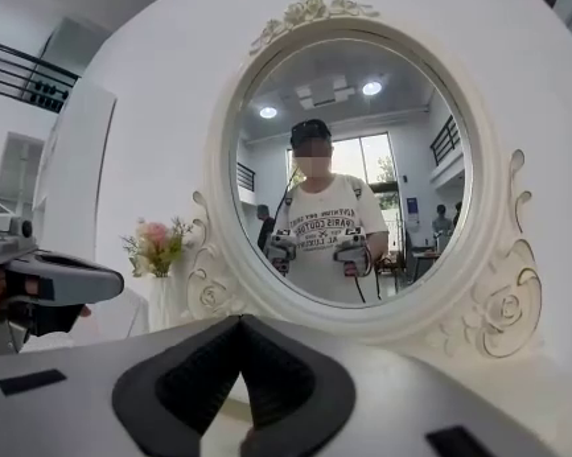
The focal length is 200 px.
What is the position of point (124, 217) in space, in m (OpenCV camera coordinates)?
(-0.586, -0.036, 0.582)

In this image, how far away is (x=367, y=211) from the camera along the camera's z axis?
34.9 centimetres

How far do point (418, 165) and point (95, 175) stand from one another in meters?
1.252

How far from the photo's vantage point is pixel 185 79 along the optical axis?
1.644ft

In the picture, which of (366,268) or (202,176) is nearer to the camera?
(366,268)

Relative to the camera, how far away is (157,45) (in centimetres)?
63.6

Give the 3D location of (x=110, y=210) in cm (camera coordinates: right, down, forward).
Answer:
(-73.9, -6.9, 64.2)

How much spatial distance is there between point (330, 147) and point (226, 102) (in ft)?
0.846

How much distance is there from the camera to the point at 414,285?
0.301 metres

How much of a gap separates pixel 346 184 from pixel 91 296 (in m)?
0.393

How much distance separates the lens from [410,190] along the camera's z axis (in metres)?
0.326

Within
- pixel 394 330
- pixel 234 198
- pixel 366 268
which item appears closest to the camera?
pixel 394 330

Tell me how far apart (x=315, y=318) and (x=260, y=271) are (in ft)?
0.407

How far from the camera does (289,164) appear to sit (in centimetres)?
39.6

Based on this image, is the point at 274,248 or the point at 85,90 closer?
the point at 274,248

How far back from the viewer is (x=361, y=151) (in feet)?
1.176

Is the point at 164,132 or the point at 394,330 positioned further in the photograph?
the point at 164,132

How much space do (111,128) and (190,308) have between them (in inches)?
41.25

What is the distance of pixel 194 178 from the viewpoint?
1.450 feet

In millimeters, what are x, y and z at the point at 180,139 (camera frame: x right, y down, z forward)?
(-291, -255, 479)

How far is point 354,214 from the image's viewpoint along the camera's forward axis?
355 mm

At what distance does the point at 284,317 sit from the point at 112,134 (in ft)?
3.734

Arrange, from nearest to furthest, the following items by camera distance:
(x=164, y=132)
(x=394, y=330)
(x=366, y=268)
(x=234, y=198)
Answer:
(x=394, y=330)
(x=366, y=268)
(x=234, y=198)
(x=164, y=132)
